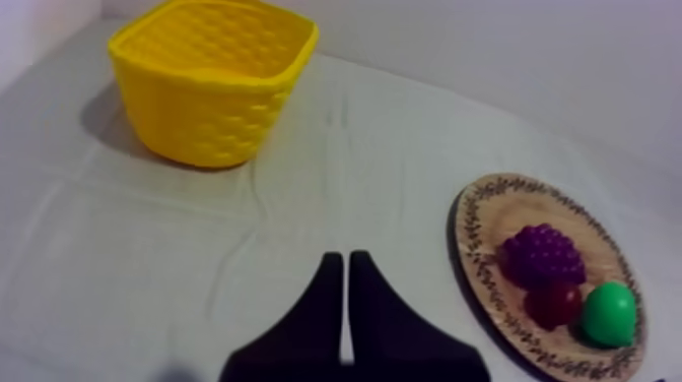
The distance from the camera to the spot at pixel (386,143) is 0.519 m.
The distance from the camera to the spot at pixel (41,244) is 0.270 m.
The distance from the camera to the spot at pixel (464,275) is 0.387 m.
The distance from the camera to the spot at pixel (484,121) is 0.656 m.
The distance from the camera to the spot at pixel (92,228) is 0.302 m.
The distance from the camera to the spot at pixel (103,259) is 0.285 m.
